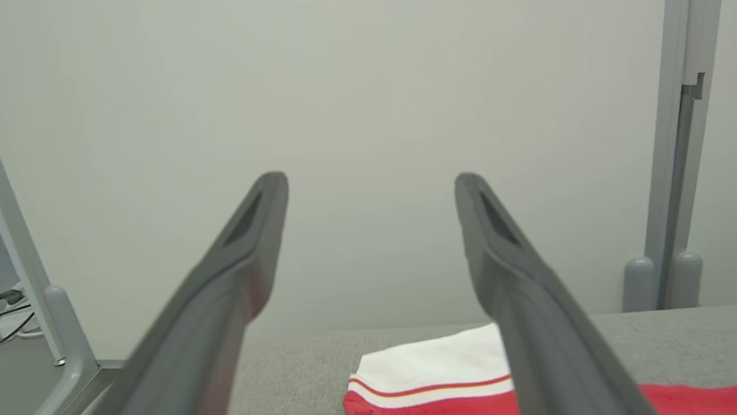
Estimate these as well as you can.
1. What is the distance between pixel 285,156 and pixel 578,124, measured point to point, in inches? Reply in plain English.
Pixel 285,156 and pixel 578,124 are 15.6 inches apart.
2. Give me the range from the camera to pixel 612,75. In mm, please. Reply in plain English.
Pixel 612,75 has a depth from the camera of 514 millimeters.
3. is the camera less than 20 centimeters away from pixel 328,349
no
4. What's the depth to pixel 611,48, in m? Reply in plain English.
From the lens, pixel 611,48 is about 0.500 meters away.
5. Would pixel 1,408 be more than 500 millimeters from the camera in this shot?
yes
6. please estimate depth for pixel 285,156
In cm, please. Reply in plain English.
Looking through the camera, pixel 285,156 is about 61.6 centimeters away.
